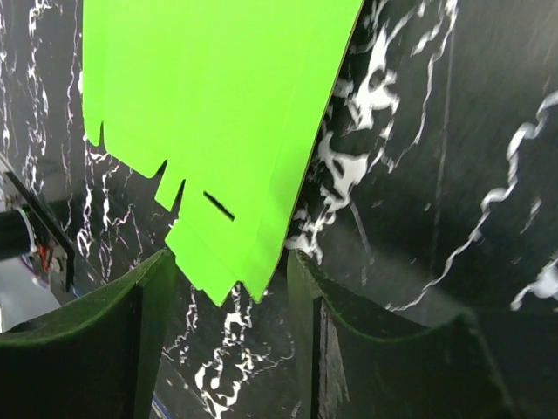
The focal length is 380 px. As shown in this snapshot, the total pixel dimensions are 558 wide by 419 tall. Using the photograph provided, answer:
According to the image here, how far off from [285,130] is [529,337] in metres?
0.163

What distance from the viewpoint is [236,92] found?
0.206 m

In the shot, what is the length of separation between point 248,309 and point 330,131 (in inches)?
5.12

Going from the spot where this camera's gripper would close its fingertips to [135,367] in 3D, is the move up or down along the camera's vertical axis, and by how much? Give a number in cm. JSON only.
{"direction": "down", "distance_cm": 2.1}

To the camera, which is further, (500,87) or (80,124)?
(80,124)

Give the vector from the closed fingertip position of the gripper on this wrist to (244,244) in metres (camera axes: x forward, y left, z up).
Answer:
(0.070, 0.000, -0.001)

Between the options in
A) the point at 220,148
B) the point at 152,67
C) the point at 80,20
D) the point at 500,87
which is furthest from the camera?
the point at 80,20

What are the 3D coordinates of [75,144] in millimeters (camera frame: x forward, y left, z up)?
(351, 198, 63)

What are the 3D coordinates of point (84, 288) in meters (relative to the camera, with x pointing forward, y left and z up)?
(0.423, 0.229, -0.092)

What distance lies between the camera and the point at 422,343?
4.4 cm

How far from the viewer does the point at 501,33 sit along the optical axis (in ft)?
0.446

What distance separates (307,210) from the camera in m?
0.202

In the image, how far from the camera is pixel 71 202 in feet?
1.269

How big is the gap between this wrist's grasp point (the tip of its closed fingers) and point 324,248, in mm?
68

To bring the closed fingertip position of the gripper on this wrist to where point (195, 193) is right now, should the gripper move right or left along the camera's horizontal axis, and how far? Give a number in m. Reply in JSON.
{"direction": "left", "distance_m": 0.035}

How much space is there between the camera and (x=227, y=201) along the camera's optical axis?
0.225m

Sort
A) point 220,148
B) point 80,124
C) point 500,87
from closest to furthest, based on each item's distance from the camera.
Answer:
point 500,87
point 220,148
point 80,124

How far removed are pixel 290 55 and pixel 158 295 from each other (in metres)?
0.125

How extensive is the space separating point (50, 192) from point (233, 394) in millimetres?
314

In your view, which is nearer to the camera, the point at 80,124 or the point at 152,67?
the point at 152,67

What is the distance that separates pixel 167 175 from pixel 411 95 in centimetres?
17.2

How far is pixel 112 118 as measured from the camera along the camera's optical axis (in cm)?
28.7

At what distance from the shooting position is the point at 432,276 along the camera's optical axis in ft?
0.555

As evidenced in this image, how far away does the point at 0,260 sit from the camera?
428 millimetres

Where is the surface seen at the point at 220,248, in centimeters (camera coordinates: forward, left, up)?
(23.3, 3.7, -2.4)

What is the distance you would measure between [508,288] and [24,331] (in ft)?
0.528

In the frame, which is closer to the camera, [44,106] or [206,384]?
[206,384]
